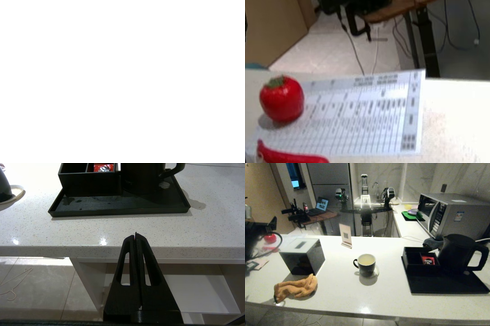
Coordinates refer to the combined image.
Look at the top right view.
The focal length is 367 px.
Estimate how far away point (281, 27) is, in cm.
273.6
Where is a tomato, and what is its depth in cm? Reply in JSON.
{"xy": [281, 99], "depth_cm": 60.8}
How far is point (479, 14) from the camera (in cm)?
184.5
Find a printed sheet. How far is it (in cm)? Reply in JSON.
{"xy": [356, 120], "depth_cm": 58.5}
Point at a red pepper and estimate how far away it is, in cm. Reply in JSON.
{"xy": [295, 162], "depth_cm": 49.4}
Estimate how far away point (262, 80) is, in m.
0.79
